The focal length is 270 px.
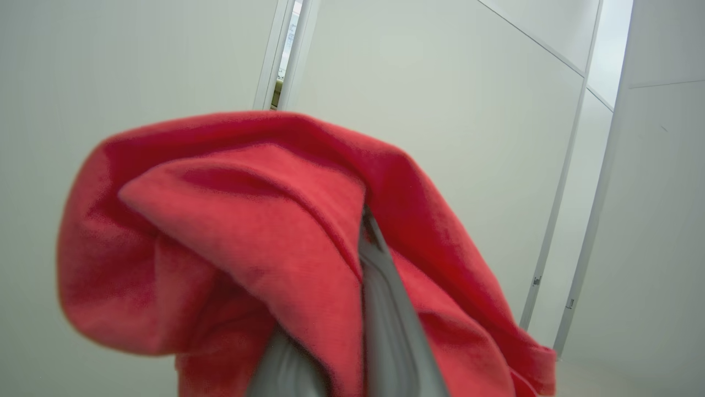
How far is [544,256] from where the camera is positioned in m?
0.98

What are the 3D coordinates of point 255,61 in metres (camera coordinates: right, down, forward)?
(-0.175, -0.253, 0.498)

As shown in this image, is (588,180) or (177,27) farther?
(588,180)

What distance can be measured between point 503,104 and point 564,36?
1.285 ft

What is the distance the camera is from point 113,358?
471 mm

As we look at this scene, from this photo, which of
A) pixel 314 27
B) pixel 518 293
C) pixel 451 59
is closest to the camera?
pixel 314 27

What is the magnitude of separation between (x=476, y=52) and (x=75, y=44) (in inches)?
32.33

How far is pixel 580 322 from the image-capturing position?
2.707ft

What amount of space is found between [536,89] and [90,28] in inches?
42.49

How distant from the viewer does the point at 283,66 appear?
0.52 metres

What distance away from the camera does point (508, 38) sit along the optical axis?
73.5 cm

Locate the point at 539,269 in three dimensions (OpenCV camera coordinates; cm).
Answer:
(71.3, 27.1, 99.0)

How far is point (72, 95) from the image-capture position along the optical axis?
39.2 centimetres

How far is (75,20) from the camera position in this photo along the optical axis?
14.82 inches

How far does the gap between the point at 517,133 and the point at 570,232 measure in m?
0.41

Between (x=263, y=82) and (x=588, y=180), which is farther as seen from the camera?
(x=588, y=180)

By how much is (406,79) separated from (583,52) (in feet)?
2.62

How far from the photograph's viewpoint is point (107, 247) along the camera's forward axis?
0.07m

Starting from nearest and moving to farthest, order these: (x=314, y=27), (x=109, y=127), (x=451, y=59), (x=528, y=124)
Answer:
(x=109, y=127) < (x=314, y=27) < (x=451, y=59) < (x=528, y=124)

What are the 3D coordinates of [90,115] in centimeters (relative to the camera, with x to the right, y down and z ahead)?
(-40.7, -12.8, 40.6)

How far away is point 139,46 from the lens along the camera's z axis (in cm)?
41.8

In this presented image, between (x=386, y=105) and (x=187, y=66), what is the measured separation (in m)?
0.40

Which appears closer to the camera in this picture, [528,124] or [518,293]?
[528,124]
